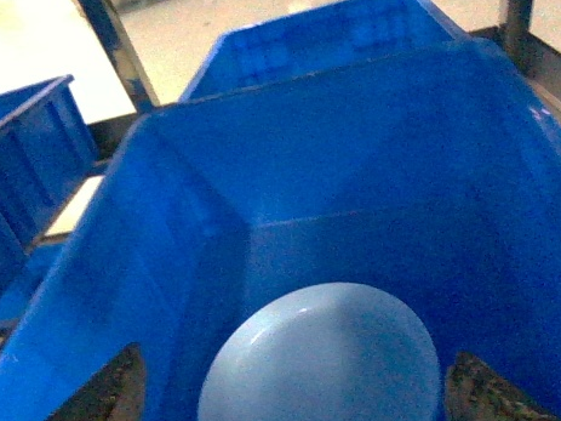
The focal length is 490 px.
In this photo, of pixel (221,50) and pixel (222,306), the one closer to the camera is pixel (222,306).
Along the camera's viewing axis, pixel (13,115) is 74 cm out.
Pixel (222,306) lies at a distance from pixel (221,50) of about 48 cm.
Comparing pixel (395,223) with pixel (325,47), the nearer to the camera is pixel (395,223).
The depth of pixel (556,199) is 29 cm.
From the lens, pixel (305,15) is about 87 cm away.
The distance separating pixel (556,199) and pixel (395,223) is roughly 22 cm.
